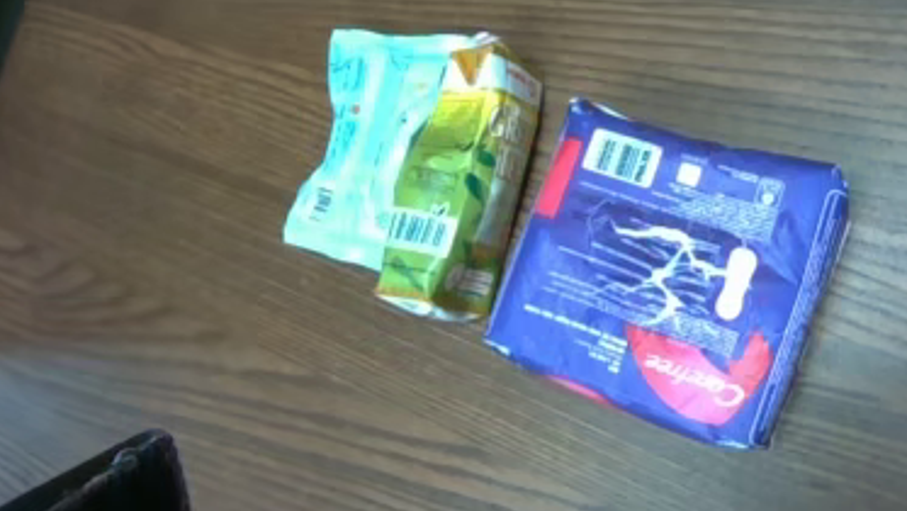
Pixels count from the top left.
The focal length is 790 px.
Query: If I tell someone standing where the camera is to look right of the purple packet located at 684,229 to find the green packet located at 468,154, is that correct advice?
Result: No.
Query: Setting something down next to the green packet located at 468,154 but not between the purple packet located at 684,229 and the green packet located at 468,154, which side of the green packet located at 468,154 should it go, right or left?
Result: Left.
